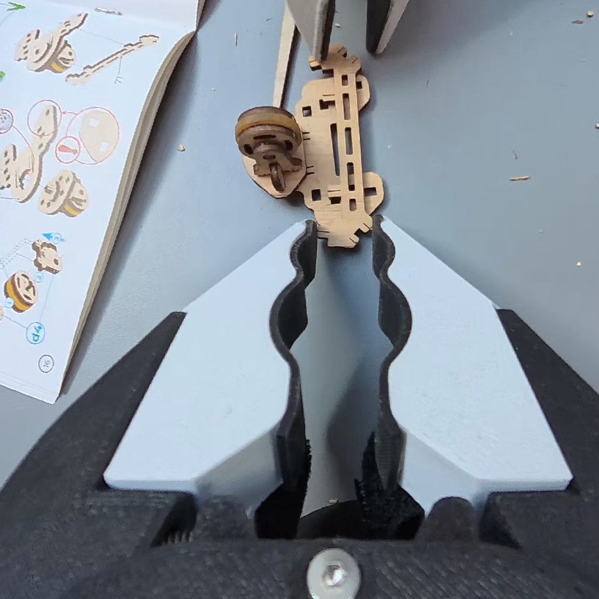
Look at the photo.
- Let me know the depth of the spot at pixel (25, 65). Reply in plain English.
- Looking through the camera, the spot at pixel (25, 65) is about 185 millimeters away.
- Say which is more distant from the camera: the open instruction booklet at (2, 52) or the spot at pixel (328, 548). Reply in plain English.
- Between the open instruction booklet at (2, 52) and the spot at pixel (328, 548), the greater distance from the camera belongs to the open instruction booklet at (2, 52).
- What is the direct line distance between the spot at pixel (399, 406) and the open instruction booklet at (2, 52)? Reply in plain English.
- Between the spot at pixel (399, 406) and the open instruction booklet at (2, 52), the distance is 213 millimeters.
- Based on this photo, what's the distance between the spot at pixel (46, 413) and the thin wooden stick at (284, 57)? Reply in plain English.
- Measured point to point, the spot at pixel (46, 413) and the thin wooden stick at (284, 57) are 159 millimeters apart.
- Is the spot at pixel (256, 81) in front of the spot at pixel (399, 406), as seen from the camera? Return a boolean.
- False
